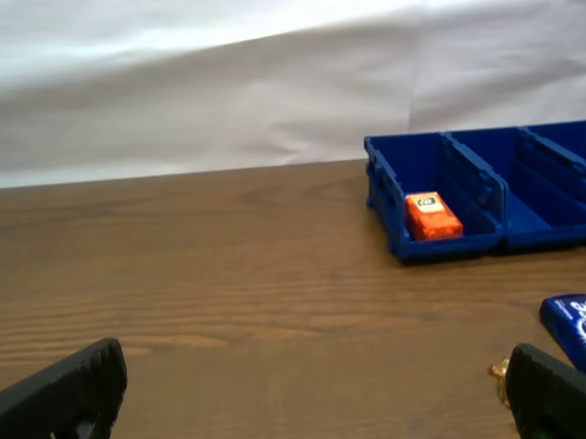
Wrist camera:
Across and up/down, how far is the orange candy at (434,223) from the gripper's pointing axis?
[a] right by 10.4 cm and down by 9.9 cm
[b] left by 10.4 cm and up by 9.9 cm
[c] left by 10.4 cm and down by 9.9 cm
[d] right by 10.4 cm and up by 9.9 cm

a

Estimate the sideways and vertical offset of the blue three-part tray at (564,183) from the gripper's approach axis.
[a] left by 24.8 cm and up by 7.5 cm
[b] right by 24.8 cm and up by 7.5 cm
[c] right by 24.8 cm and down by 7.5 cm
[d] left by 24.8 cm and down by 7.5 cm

c

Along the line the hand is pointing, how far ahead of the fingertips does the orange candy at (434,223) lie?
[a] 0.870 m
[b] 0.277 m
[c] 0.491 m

b

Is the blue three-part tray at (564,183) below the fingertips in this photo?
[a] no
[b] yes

a

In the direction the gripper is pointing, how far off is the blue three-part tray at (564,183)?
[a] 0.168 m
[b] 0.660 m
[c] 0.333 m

c

